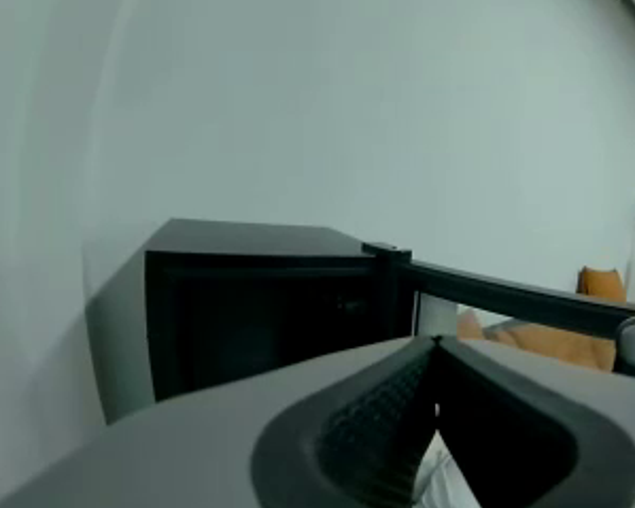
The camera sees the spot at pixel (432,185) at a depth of 37 inches.
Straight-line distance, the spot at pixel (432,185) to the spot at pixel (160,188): 29 inches.
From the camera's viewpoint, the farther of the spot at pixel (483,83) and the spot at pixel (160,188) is the spot at pixel (483,83).
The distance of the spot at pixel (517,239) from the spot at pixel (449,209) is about 16 inches.
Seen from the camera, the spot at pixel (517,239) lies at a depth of 44 inches.
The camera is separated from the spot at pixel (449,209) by 39 inches.
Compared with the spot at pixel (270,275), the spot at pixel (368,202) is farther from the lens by 16 inches.
